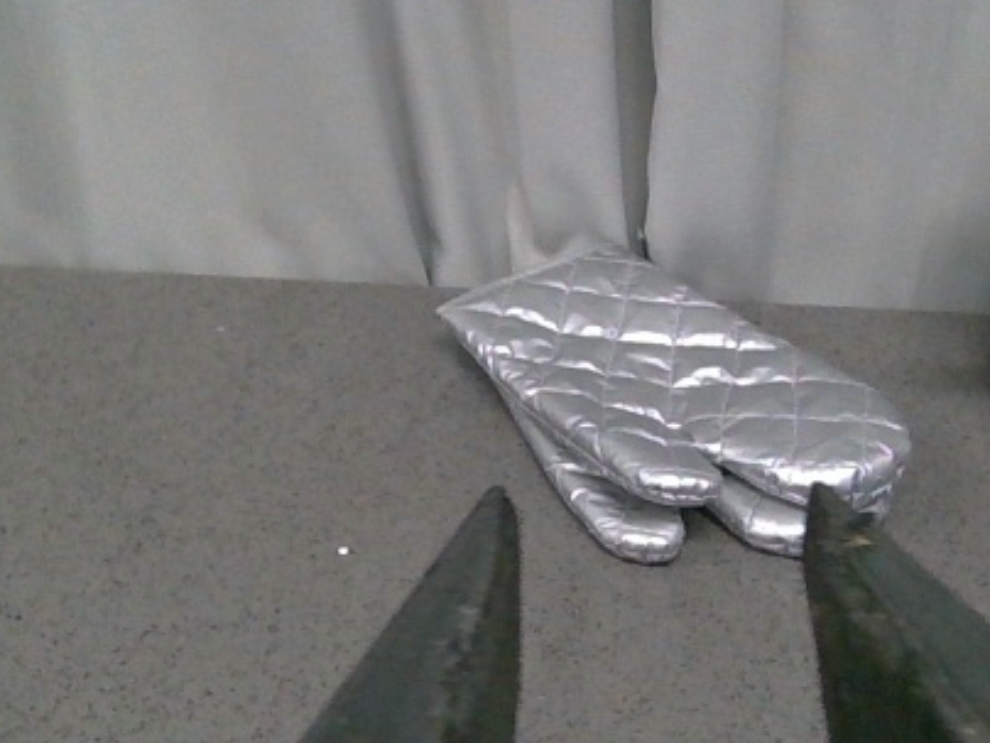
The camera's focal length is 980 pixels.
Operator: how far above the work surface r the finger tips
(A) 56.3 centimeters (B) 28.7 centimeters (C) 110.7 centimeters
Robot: (B) 28.7 centimeters
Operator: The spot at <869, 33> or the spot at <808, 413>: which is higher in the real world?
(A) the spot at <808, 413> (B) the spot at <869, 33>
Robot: (B) the spot at <869, 33>
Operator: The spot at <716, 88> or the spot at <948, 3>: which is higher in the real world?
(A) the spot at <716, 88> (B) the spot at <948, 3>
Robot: (B) the spot at <948, 3>
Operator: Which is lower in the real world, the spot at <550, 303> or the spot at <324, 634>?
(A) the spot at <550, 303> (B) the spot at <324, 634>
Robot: (B) the spot at <324, 634>
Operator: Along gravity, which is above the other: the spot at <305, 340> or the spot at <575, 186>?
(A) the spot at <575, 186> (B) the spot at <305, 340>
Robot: (A) the spot at <575, 186>
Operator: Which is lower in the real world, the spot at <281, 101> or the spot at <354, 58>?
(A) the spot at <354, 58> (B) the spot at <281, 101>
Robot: (B) the spot at <281, 101>
